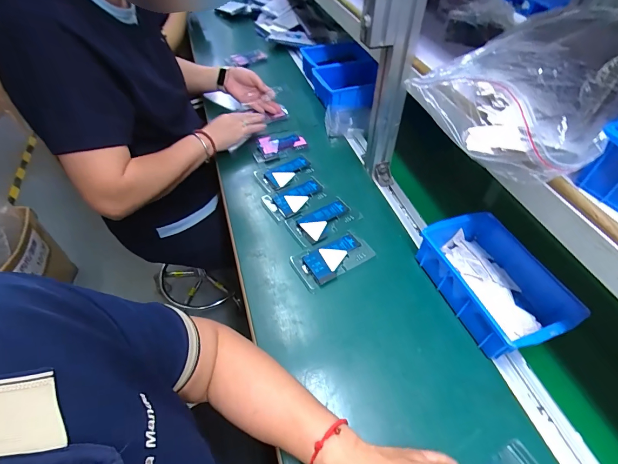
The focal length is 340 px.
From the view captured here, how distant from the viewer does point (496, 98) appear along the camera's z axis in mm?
405

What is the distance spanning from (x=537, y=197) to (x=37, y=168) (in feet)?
6.26

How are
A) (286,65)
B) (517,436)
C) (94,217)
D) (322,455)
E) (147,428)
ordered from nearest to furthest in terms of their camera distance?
(147,428)
(322,455)
(517,436)
(286,65)
(94,217)

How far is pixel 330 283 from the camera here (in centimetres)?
52.6

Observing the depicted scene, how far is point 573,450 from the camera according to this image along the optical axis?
38.8 centimetres

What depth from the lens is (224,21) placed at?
4.082 feet

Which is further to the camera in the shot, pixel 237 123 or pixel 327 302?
pixel 237 123

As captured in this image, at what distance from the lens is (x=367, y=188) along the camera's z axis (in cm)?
68.0

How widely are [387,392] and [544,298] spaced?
270 millimetres

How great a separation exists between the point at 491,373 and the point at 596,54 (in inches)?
15.24

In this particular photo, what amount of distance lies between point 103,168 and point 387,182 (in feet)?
1.64

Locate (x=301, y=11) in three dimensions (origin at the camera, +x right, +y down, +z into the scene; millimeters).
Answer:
(-27, -751, 1149)

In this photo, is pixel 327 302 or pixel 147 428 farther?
pixel 327 302

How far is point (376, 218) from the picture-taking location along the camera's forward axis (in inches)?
24.20

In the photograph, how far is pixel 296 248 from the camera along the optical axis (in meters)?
0.56

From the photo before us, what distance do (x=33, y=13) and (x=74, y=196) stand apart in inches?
53.16

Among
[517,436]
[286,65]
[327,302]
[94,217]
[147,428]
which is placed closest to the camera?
[147,428]

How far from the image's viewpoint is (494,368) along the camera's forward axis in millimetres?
448

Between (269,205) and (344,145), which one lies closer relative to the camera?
(269,205)

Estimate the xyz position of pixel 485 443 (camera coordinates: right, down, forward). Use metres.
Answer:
(0.200, 0.239, 0.382)

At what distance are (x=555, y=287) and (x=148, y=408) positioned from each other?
0.52 metres

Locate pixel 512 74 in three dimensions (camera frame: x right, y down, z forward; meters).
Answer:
(0.224, -0.173, 0.372)

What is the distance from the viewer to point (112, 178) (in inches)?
21.56
